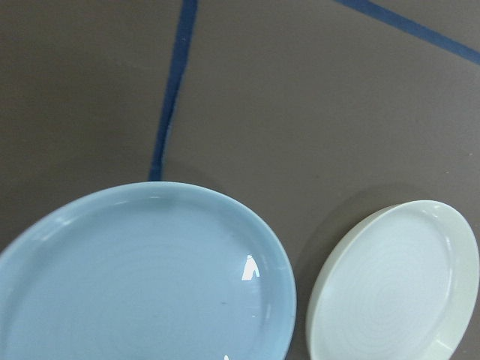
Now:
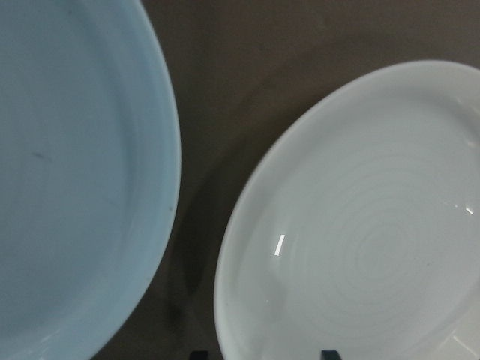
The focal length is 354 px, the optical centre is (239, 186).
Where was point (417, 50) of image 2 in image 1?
[392, 188]
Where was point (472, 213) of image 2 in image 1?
[441, 263]
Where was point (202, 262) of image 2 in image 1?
[301, 333]
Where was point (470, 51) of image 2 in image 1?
[420, 177]
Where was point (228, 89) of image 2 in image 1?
[301, 242]
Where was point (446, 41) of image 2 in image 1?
[406, 177]
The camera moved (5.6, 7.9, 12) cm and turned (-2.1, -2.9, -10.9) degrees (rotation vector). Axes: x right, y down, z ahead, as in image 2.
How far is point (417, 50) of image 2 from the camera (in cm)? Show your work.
Same point in image 1: (392, 188)
Lens distortion: small
With the camera's turn undone = (392, 188) rotated by (2.1, 2.9, 10.9) degrees = (411, 206)
Shift in y = 206 - 50 = 156 px
Pixels from centre = 206 - 186 = 20 px
Depth = (focal length * move down - pixels from centre * move ahead) / shift = (354 * 7.9 - 20 * 12) / 156 = (2796.6 - 240) / 156 = 2556.6 / 156 = 16.4 cm
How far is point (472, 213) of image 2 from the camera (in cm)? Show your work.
Same point in image 1: (441, 263)
Lens distortion: small
With the camera's turn undone = (441, 263) rotated by (2.1, 2.9, 10.9) degrees = (446, 291)
Shift in y = 291 - 213 = 78 px
Pixels from centre = 291 - 186 = 105 px
Depth = (focal length * move down - pixels from centre * move ahead) / shift = (354 * 7.9 - 105 * 12) / 78 = (2796.6 - 1260) / 78 = 1536.6 / 78 = 19.7 cm
